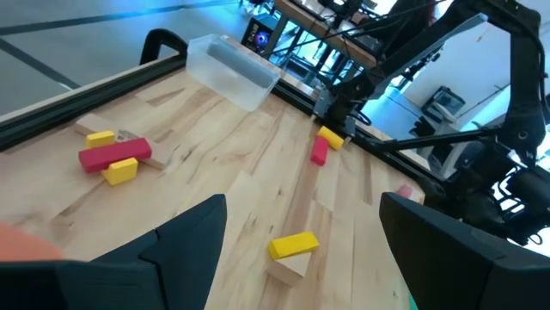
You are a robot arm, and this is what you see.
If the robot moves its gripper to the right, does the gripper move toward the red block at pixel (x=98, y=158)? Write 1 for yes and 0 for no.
0
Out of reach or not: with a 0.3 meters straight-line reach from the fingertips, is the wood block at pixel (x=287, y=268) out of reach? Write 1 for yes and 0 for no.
0
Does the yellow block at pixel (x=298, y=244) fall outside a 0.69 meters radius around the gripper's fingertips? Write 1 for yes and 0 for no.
0
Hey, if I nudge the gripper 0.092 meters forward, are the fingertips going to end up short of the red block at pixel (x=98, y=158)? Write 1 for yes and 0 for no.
1
